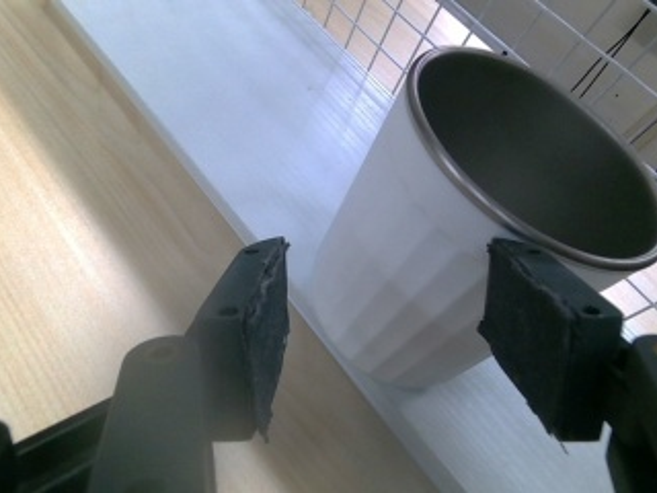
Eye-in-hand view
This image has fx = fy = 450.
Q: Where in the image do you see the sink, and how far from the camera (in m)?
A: I can't find the sink in this picture.
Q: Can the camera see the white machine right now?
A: no
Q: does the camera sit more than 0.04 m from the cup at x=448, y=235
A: yes
